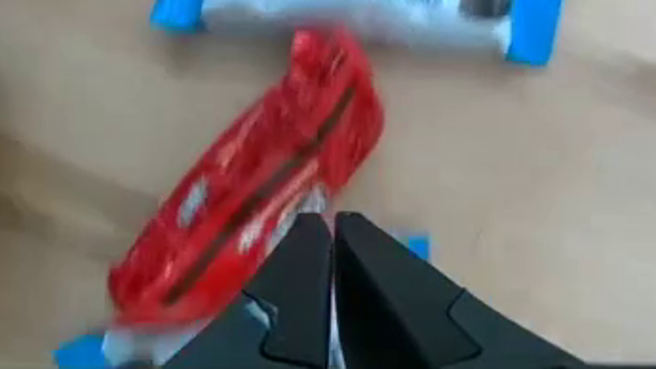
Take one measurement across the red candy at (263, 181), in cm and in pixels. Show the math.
True span ≈ 7.7 cm
Endpoints: (152, 325), (363, 53)
Span in the image = sqrt((363 - 152)^2 + (325 - 53)^2) = 344 px
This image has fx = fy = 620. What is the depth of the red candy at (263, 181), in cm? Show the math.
Depth = focal length * true span / span in the image = 620 * 7.7 / 344 = 13.9 cm
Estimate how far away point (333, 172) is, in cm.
13.7
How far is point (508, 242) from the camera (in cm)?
15.1
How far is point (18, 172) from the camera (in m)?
0.16
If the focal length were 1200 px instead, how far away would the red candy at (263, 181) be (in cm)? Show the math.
Depth = focal length * true span / span in the image = 1200 * 7.7 / 344 = 26.9 cm
